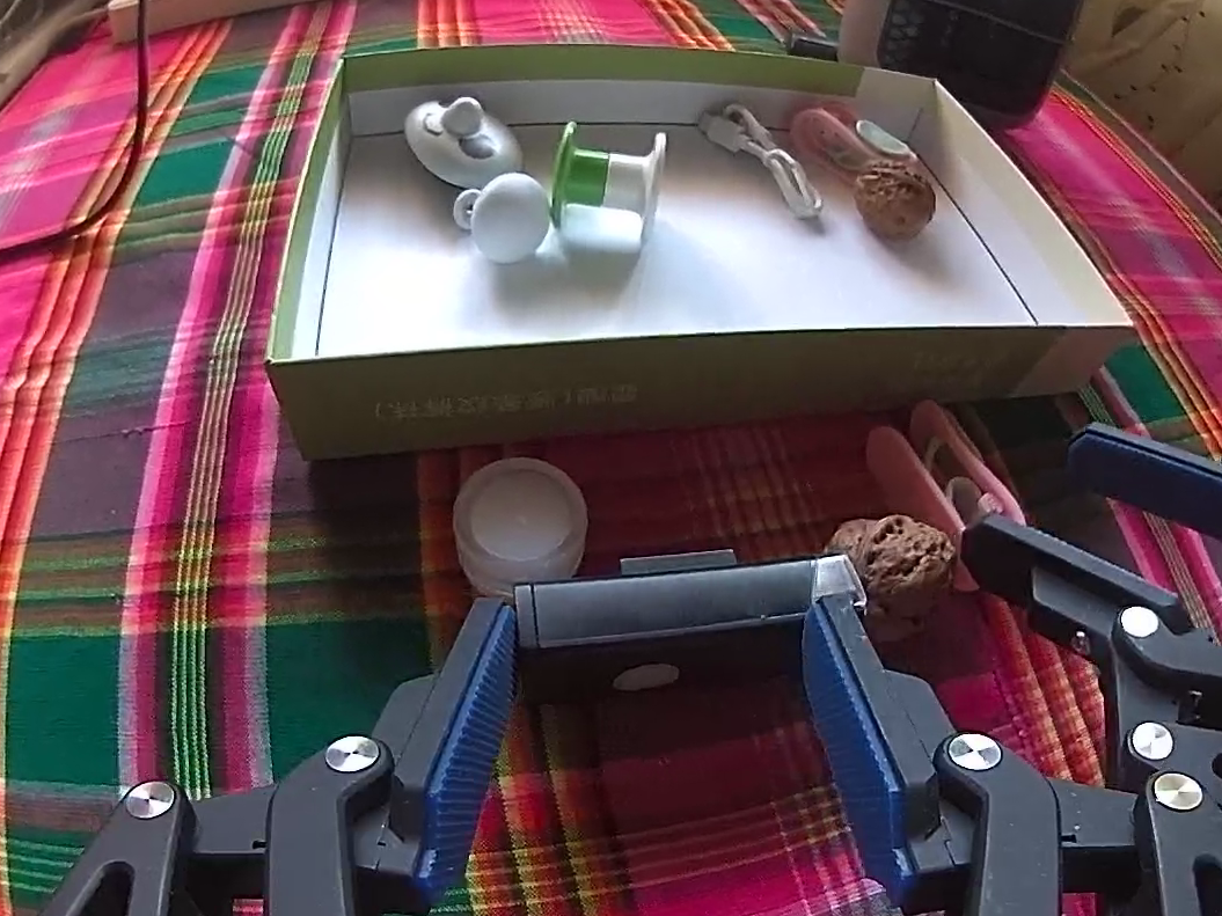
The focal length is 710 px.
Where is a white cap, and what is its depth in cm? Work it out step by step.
Location: (520, 515)
Edge pixels: (455, 542), (585, 504)
Span in the image = √((585 - 455)² + (542 - 504)²) = 135 px
Real span ≈ 2.7 cm
Distance from the camera = focal length × real span / span in the image = 710 × 2.7 / 135 = 14.2 cm
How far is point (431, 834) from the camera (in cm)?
6.9
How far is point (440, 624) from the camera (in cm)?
14.1
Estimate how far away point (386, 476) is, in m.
0.158
